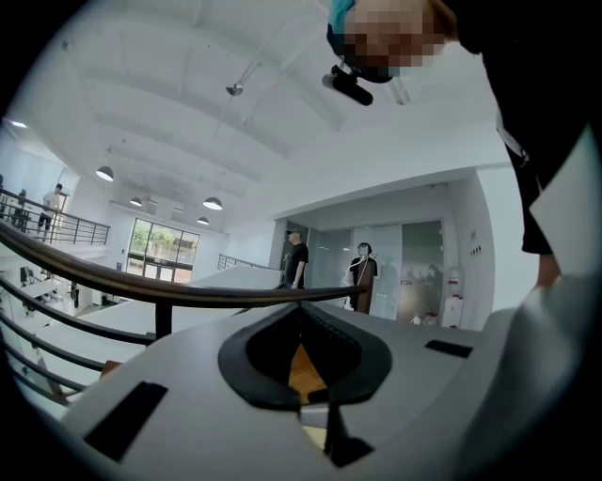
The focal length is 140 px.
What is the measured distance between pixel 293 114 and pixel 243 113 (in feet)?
3.028

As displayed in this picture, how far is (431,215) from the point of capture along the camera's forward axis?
2.342m

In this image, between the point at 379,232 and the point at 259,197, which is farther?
the point at 259,197

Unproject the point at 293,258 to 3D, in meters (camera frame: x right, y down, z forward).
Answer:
(-0.102, 0.367, 2.334)

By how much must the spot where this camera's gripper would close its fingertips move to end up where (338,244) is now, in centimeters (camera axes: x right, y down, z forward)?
(110.2, 17.3, 383.9)

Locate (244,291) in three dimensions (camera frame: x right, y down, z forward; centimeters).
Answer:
(-23.4, 23.5, 56.0)

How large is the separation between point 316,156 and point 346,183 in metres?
1.005

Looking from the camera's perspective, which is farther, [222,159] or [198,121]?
[222,159]

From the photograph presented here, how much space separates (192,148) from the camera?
2.666 metres

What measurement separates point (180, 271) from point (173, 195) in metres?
3.475

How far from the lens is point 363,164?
161.7 centimetres

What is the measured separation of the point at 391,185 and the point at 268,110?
7.642ft

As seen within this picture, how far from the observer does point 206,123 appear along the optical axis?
6.933ft

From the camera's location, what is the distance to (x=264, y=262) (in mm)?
3483

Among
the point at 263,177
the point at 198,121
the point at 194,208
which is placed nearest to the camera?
the point at 198,121

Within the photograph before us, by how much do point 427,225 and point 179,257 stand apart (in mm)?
8824

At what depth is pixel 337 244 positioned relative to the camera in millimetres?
3977

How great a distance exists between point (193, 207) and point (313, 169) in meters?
5.405

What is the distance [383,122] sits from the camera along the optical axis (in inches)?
57.17

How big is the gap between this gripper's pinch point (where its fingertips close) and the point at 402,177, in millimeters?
1693

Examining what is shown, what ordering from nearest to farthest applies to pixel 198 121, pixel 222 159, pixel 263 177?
pixel 198 121
pixel 222 159
pixel 263 177

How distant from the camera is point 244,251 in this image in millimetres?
4505

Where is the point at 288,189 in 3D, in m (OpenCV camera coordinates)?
(-0.223, -0.983, 2.839)

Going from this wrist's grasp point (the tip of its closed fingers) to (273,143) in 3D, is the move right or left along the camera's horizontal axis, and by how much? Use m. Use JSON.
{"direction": "left", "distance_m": 0.568}

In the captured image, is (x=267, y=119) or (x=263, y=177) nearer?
(x=267, y=119)

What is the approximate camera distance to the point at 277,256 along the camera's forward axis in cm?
353.0

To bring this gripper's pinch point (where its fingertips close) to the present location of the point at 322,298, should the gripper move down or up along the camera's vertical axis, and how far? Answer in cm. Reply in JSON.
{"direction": "down", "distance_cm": 34.1}
